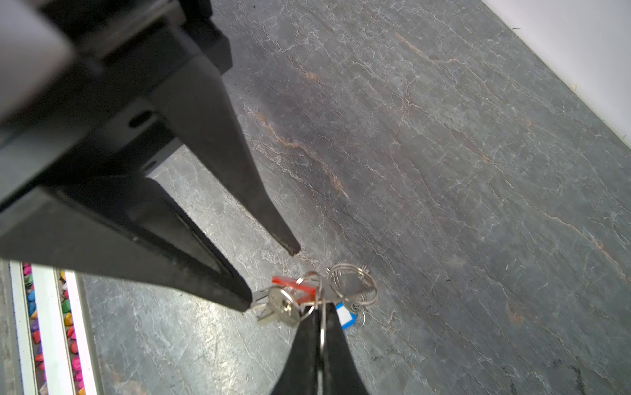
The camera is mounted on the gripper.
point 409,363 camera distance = 226mm
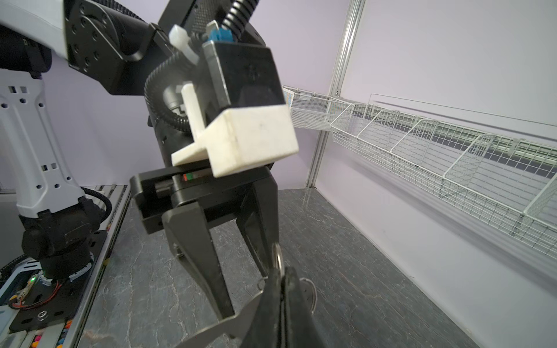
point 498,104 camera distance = 407mm
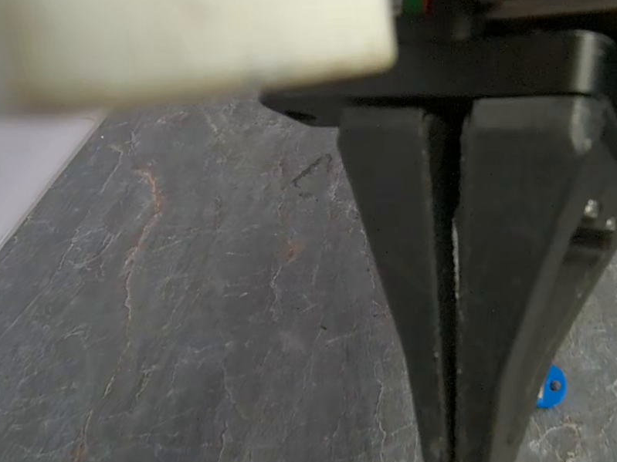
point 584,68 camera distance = 70mm
